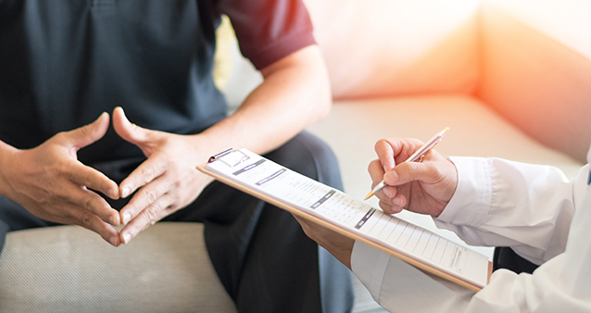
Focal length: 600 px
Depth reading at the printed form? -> 23.6 inches
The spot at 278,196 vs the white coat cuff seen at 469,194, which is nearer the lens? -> The spot at 278,196
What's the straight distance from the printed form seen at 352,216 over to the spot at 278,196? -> 3.1 inches
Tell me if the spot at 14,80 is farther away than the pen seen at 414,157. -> Yes
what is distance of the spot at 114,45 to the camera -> 34.1 inches
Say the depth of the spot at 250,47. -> 37.1 inches
